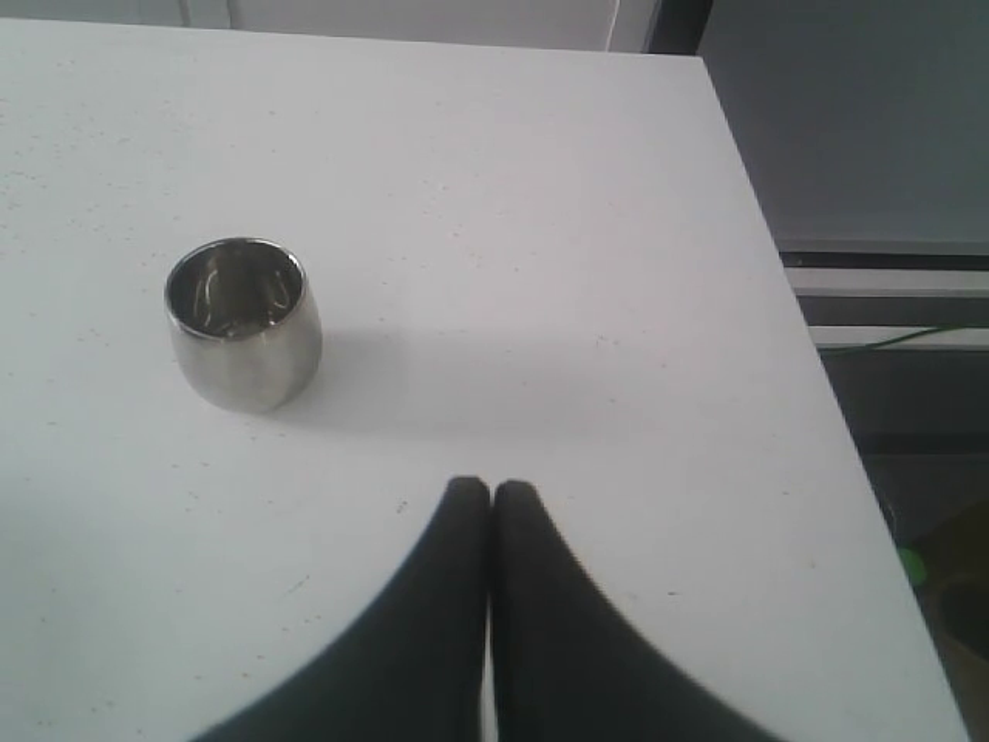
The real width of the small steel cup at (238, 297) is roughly 7.0 centimeters.
